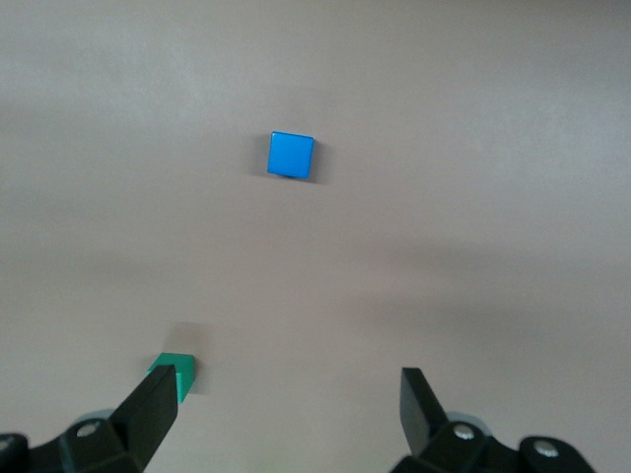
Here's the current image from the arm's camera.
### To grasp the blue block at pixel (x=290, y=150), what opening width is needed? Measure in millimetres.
49

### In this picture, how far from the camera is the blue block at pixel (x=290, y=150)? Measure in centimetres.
45.4

